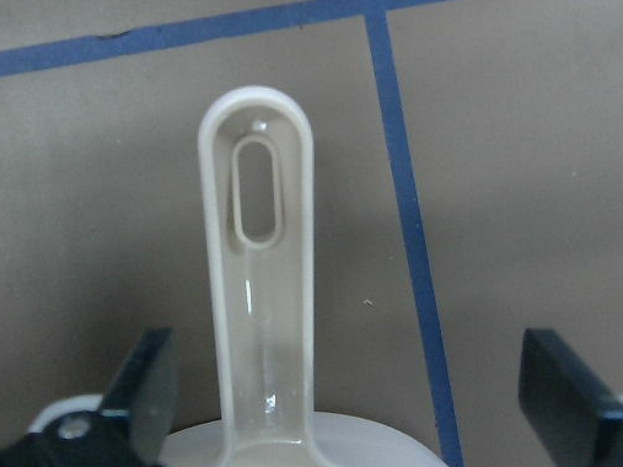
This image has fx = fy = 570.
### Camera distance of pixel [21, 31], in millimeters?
227 mm

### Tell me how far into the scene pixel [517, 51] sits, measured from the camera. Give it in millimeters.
256 mm

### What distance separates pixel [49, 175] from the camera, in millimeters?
234 mm

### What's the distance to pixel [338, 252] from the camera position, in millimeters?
254 mm

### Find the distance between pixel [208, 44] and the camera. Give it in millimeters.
238 mm

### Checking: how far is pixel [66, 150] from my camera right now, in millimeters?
234 mm

